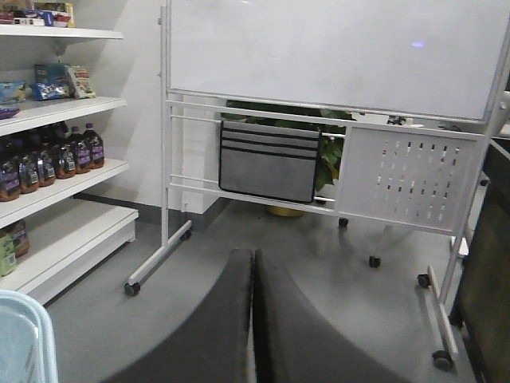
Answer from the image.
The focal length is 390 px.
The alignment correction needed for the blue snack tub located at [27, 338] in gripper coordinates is 20 centimeters left and 19 centimeters down.
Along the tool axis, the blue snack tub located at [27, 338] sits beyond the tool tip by 18 centimeters.
